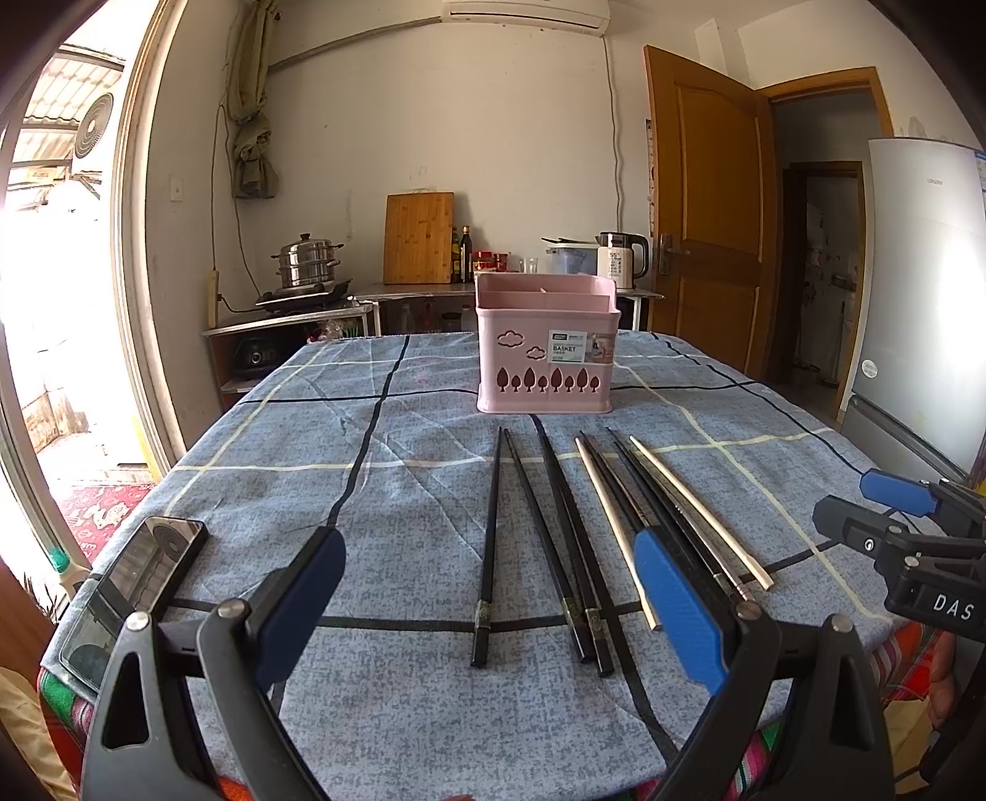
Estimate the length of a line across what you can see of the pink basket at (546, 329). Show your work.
True size ≈ 13.6 cm
Edge pixels: (479, 343), (614, 343)
Size in the image = 614 - 479 = 135 px
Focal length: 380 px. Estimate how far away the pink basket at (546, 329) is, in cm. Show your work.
Distance from the camera = focal length · true size / size in the image = 380 · 13.6 / 135 = 38.3 cm
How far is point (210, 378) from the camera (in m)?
1.21
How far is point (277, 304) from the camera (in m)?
1.20
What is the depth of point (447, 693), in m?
0.13
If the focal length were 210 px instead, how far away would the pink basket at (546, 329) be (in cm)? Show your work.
Distance from the camera = focal length · true size / size in the image = 210 · 13.6 / 135 = 21.2 cm
